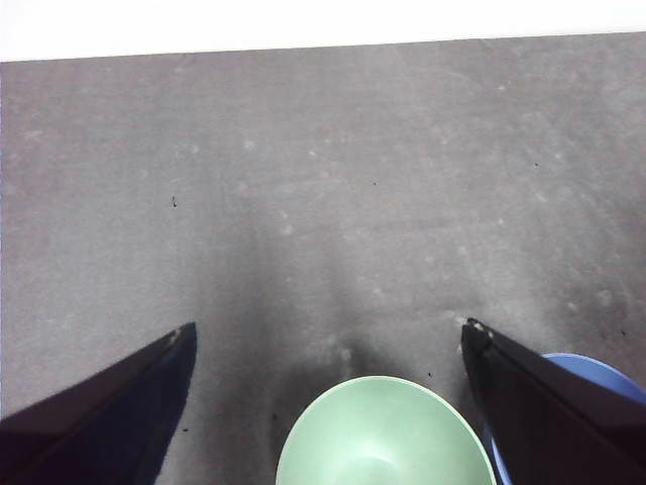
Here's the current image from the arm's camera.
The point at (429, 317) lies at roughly 0.471 m from the camera.
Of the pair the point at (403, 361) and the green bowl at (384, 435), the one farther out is the point at (403, 361).
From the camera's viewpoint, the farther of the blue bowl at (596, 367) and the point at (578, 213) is the point at (578, 213).
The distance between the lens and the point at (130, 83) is 0.644 m.
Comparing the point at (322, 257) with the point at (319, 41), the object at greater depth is the point at (319, 41).
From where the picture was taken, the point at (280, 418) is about 0.397 m away.
